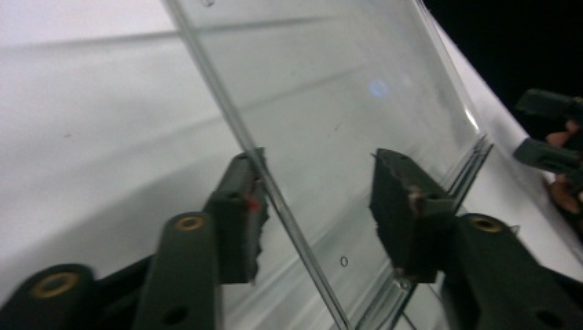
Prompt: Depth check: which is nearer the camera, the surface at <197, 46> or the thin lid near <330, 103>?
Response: The surface at <197, 46>.

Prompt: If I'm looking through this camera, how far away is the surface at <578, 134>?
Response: Approximately 28.7 cm.

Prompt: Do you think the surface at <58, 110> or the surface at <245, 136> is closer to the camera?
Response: The surface at <58, 110>.

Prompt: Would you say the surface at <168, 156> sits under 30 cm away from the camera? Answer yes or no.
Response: Yes.

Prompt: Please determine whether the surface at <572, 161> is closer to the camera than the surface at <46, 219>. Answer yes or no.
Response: No.

